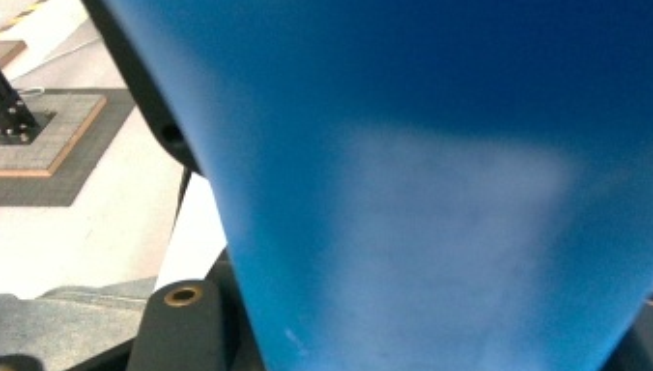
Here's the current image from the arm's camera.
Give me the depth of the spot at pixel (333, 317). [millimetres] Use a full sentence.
The z-distance from the camera to the spot at pixel (333, 317) is 62 mm.
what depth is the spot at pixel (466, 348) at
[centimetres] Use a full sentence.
The spot at pixel (466, 348) lies at roughly 6.0 cm from the camera.
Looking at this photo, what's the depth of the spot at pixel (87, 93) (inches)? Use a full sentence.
The z-distance from the camera to the spot at pixel (87, 93) is 63.7 in.
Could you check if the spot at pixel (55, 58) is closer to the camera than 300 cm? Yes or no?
yes
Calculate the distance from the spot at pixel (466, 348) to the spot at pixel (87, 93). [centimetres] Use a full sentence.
Taking depth into account, the spot at pixel (466, 348) and the spot at pixel (87, 93) are 183.9 cm apart.
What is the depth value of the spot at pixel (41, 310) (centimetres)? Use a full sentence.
From the lens, the spot at pixel (41, 310) is about 32.4 cm away.
